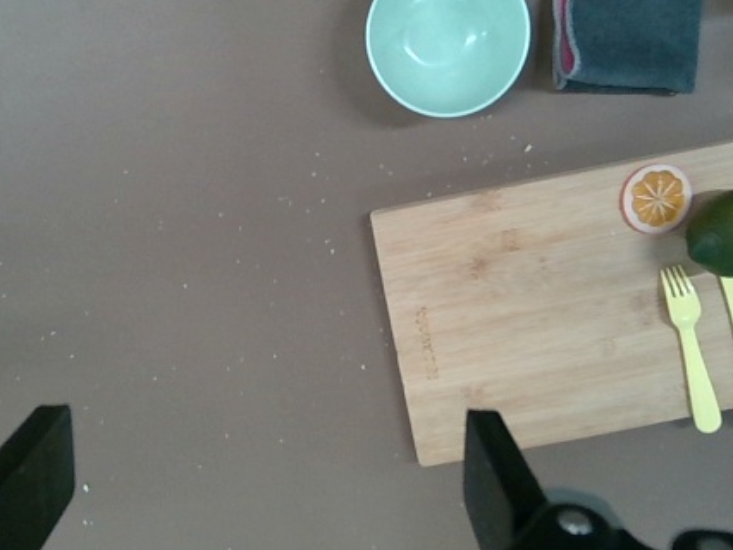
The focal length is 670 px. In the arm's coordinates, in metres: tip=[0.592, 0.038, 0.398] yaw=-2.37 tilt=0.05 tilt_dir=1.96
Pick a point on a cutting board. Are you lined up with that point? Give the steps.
Cutting board: pixel (527, 308)
Spot straight below the gripper: (309, 179)
Offset right in the image ~ 0.184 m
Offset up in the image ~ -0.111 m
Image right, in the arm's axes = (cos(yaw), sin(yaw)) = (cos(-2.37), sin(-2.37)) = (-0.717, -0.697)
Image up, in the arm's axes = (-sin(yaw), cos(yaw)) = (0.697, -0.717)
Move = offset right * image right + offset up * image up = 0.184 * (-0.717, -0.697) + (-0.111) * (0.697, -0.717) = (-0.209, -0.049) m
Target = tip + move = (0.592, 0.038) + (-0.209, -0.049) = (0.383, -0.011) m
Distance to move = sqrt((-0.209)**2 + (-0.049)**2) = 0.215 m
Lined up (within 0.02 m)? 0.215 >= 0.02, so no
